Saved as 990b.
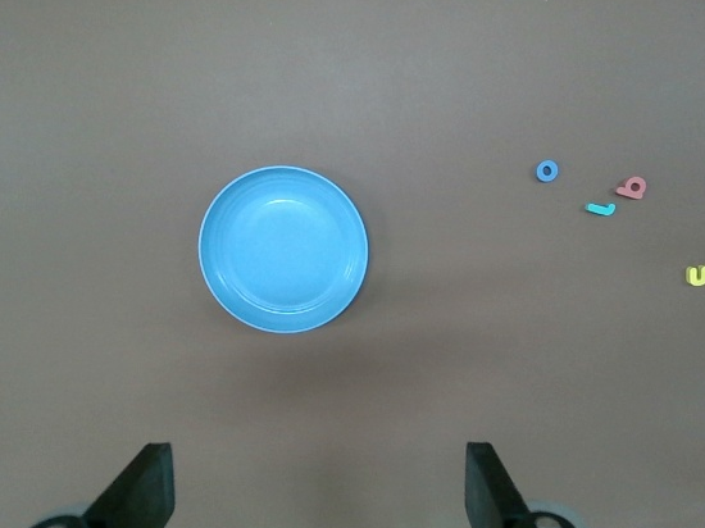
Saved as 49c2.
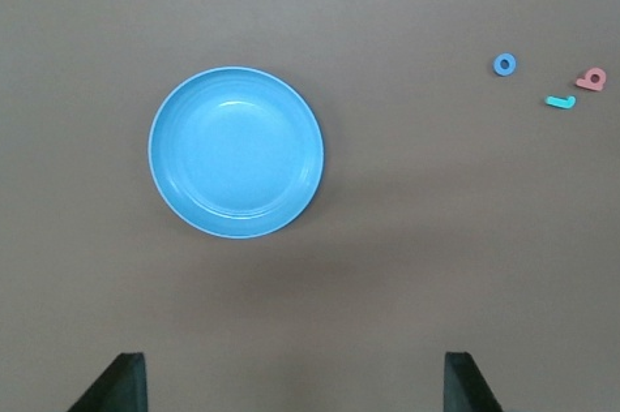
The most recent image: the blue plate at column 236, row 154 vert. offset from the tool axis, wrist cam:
4.6 centimeters up
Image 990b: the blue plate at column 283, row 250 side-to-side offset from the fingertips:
7.3 centimeters left
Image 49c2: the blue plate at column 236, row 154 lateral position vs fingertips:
9.8 centimeters left
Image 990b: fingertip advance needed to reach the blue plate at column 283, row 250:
43.7 centimeters
